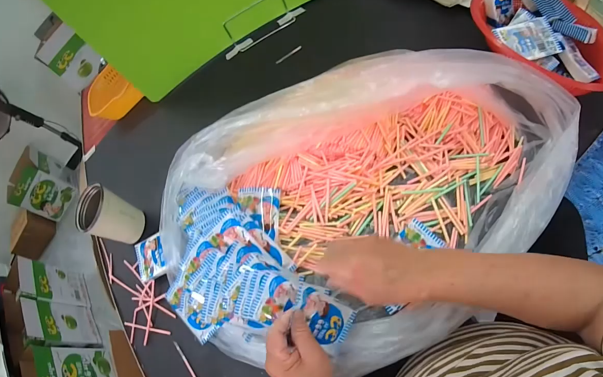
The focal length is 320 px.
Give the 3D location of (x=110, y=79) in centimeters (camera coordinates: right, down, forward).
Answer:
(-56.4, -33.7, 76.5)

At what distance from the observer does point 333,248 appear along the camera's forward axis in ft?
1.037

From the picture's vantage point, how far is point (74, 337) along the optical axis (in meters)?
1.078

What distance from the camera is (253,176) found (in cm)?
48.9

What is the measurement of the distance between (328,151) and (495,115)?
0.266 meters

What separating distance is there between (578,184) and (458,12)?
1.485 ft

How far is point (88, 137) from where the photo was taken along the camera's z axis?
0.797 metres

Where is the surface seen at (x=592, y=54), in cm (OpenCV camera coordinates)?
(50.2, -28.4, 35.5)

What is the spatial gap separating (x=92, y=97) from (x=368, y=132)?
77.1 cm

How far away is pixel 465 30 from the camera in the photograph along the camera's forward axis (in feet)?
1.816

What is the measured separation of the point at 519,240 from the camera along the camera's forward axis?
28.9 centimetres

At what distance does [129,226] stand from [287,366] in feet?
1.302

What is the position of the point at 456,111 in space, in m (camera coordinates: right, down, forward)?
(0.227, -0.124, 0.428)

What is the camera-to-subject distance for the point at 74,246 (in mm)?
1596

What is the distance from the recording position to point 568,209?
402 millimetres

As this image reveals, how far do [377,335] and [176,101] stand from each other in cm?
65.5

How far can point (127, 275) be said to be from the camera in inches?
20.81
